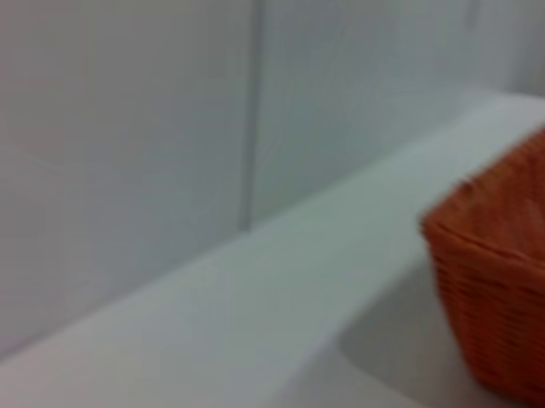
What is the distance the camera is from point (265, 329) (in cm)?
40.2

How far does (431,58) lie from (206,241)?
35.8 cm

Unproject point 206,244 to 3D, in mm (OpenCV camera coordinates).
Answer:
(-52, 32, 479)

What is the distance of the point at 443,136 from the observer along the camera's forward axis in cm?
76.6

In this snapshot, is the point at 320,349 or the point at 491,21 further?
the point at 491,21

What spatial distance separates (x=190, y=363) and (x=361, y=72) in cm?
33.0

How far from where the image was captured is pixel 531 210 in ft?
1.505

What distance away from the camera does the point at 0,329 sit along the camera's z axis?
356mm

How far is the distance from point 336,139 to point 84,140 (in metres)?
0.282

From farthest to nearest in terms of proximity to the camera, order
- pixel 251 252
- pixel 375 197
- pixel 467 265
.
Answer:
pixel 375 197 > pixel 251 252 > pixel 467 265

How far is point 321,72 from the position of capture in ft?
1.724

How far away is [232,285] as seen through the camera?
44.6 cm

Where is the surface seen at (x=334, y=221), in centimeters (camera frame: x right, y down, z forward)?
(5.6, 1.6, 54.4)

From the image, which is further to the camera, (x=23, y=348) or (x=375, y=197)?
(x=375, y=197)

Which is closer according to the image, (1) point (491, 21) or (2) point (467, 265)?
(2) point (467, 265)

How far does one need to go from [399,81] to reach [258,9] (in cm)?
24.6

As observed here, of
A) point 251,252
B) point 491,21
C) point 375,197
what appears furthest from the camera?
point 491,21

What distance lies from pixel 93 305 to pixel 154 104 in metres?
0.141

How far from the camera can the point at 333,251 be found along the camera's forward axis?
1.625 feet

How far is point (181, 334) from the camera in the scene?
1.292ft

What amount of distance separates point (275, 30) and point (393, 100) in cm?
22.1

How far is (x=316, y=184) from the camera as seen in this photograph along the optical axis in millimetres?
578

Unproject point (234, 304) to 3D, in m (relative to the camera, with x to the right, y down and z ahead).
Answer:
(-0.027, 0.070, 0.424)
